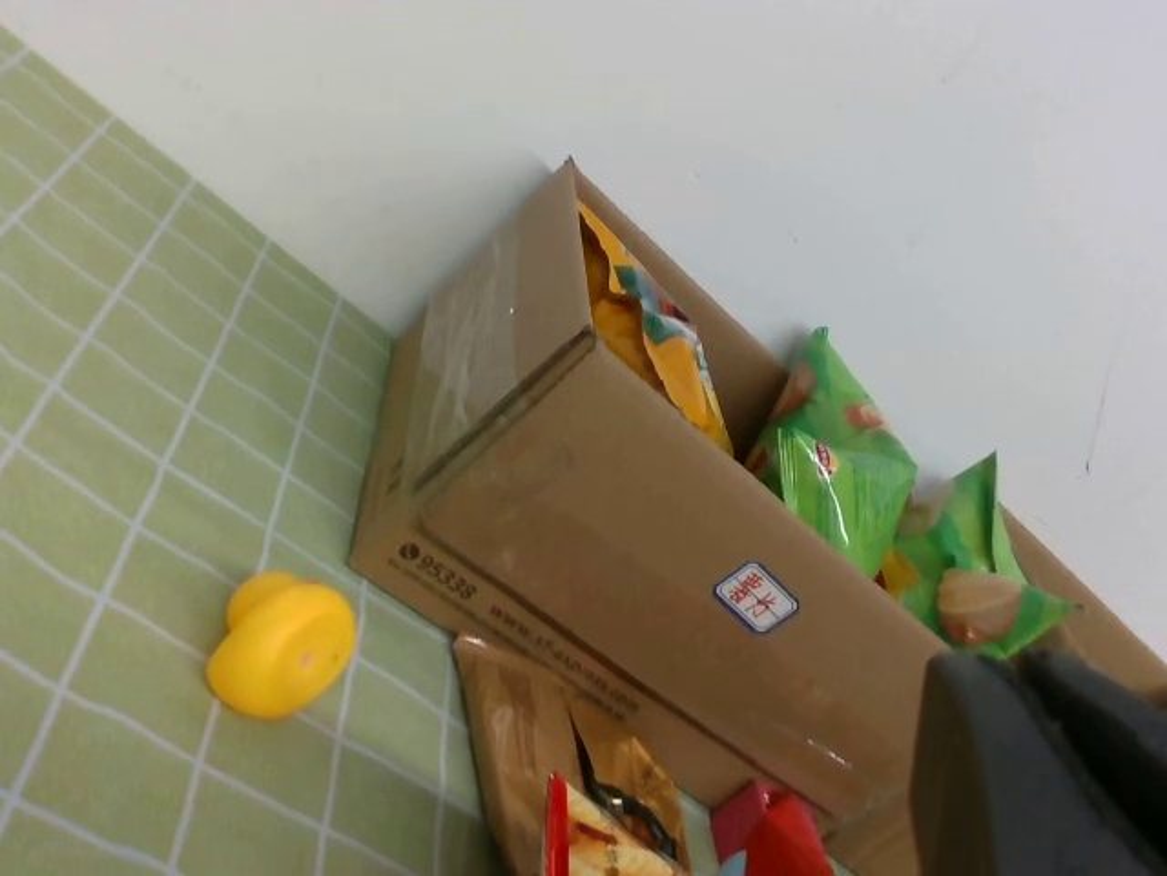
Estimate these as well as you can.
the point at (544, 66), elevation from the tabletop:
16.8 cm
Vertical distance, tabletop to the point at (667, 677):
4.7 cm
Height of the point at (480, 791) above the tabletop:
0.0 cm
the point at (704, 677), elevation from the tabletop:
5.8 cm
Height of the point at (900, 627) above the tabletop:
13.7 cm
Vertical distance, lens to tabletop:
25.3 cm
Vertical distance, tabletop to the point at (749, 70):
24.0 cm
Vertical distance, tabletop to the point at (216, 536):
0.0 cm
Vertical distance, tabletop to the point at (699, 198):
17.8 cm
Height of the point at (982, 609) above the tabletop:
16.3 cm
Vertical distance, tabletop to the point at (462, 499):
6.1 cm
